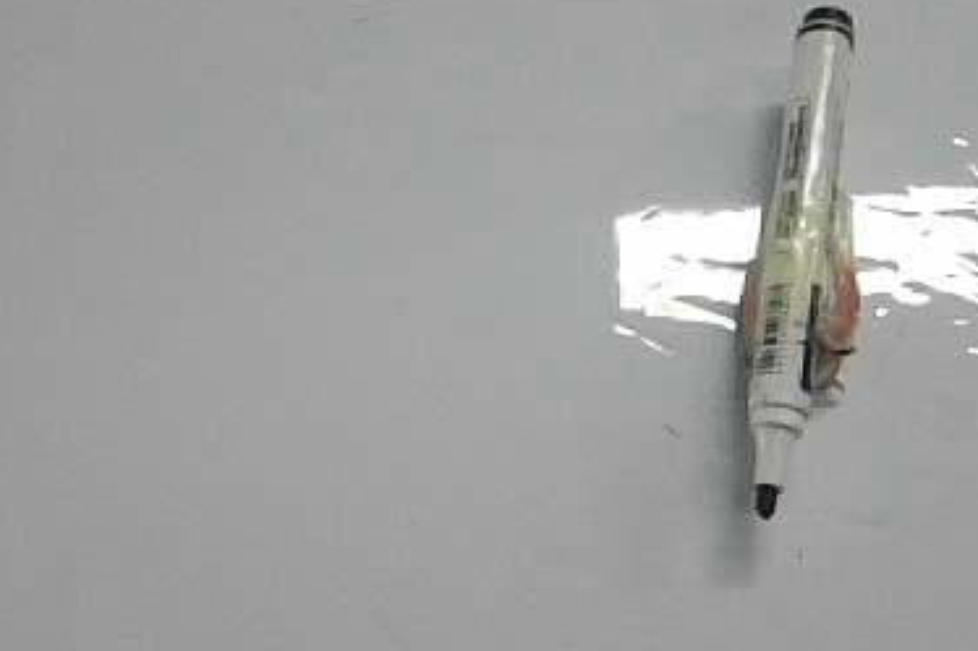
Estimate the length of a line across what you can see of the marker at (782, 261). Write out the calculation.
Actual size ≈ 1.7 cm
Edges: (758, 259), (828, 265)
Apparent size = √((828 - 758)² + (265 - 259)²) = 70 px
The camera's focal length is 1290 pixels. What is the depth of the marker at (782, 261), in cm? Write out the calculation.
Distance = focal length × actual size / apparent size = 1290 × 1.7 / 70 = 31.3 cm
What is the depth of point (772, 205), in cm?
31.4
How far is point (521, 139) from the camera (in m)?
0.34
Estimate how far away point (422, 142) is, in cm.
34.2
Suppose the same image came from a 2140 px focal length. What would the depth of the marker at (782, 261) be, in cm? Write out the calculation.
Distance = focal length × actual size / apparent size = 2140 × 1.7 / 70 = 52.0 cm
